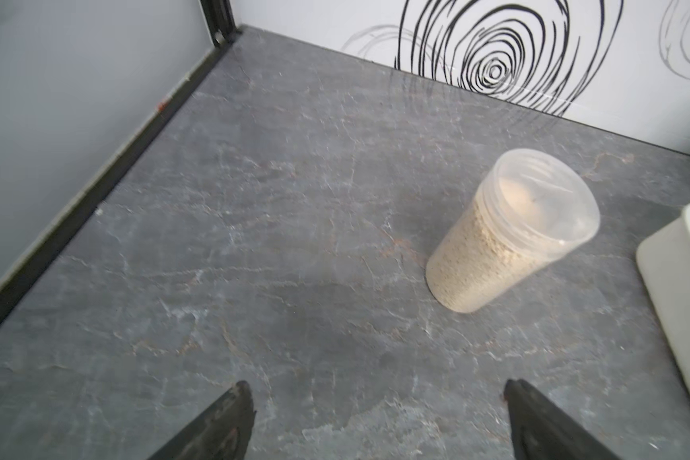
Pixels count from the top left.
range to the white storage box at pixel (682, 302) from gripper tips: 32.3 cm.
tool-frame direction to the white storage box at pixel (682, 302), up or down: Down.
